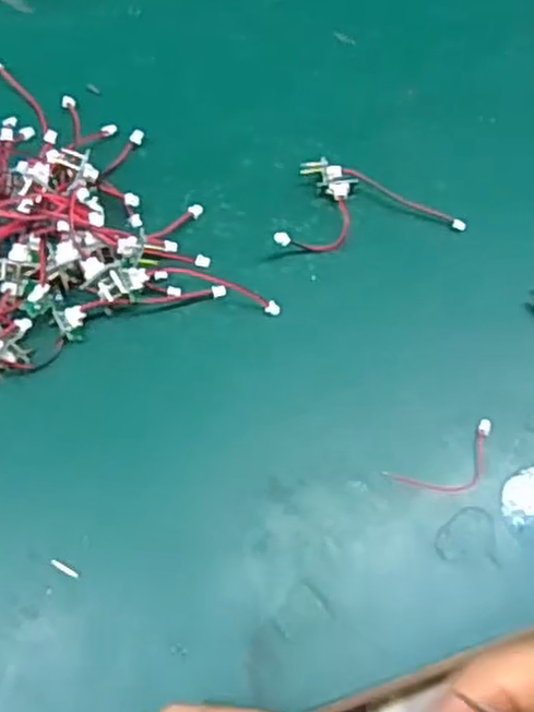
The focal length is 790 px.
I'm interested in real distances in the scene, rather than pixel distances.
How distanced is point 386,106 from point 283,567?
198 mm

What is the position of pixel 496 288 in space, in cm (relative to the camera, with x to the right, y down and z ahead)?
(9.0, -2.6, 30.4)

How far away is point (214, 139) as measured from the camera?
1.087 ft

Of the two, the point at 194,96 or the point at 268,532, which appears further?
the point at 194,96

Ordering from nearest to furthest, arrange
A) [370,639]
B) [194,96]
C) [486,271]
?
[370,639] → [486,271] → [194,96]

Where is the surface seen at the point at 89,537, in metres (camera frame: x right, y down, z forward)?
(-0.060, 0.061, 0.270)

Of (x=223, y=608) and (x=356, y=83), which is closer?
(x=223, y=608)

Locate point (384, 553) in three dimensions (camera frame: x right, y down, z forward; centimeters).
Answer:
(4.0, 6.7, 26.9)

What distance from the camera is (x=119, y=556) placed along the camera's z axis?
0.880 ft

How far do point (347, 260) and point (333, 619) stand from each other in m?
0.134

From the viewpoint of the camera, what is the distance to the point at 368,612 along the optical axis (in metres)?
0.262

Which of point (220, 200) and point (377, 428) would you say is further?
point (220, 200)

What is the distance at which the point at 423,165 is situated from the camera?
32.6 cm

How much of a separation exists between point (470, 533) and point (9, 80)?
10.32 inches

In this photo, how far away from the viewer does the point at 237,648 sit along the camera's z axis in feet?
0.848

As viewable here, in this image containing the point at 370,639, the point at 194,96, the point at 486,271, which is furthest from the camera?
the point at 194,96

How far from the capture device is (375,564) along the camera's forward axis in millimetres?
268

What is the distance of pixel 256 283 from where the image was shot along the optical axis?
1.001 feet

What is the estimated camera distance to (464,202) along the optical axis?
319 millimetres

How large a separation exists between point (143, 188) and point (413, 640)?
0.197m

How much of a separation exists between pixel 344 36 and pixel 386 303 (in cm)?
13.3

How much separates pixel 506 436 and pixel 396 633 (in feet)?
0.263

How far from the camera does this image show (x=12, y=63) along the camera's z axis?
1.109ft
